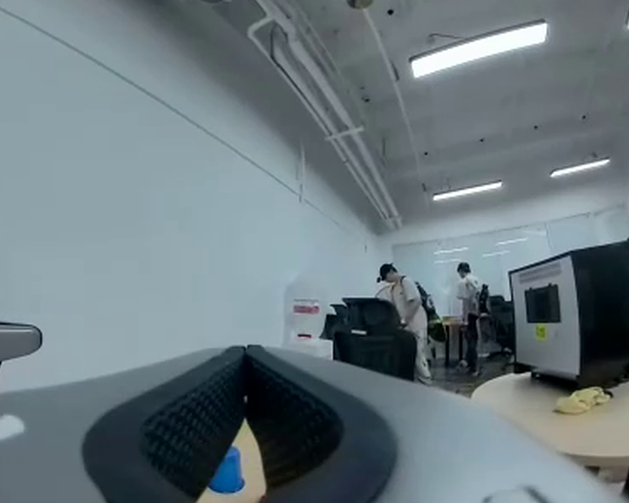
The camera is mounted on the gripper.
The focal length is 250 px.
(1) I'd like the distance from the camera to point (453, 342).
Solution: 4.82 meters
(2) Tell me the distance between the camera and point (481, 249).
Solution: 4.91 meters
(3) At what distance from the camera does point (231, 17) appear?
Solution: 1.50 meters
(4) what's the gap in depth from point (232, 293) to point (414, 157)
Solution: 3.38 meters
(5) Please tell me the depth of point (96, 354) as seen from the camera.
Solution: 0.70 meters
(6) Estimate how far from the lens point (364, 179) is.
Solution: 3.48 meters
